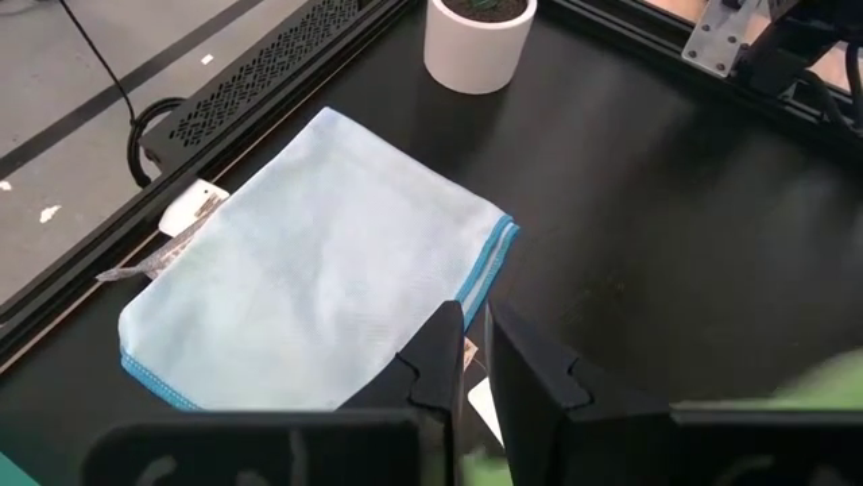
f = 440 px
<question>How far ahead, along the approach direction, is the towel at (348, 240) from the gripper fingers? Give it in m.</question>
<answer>About 0.189 meters</answer>
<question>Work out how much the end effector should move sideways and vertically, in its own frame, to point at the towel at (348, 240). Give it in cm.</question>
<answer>Left: 7.1 centimeters and down: 4.4 centimeters</answer>
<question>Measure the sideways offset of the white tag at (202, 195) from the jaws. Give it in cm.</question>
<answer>Left: 19.3 centimeters</answer>
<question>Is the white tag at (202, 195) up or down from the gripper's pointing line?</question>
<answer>Down</answer>
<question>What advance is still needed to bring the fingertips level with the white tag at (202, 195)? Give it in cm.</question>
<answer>About 23.6 centimeters</answer>
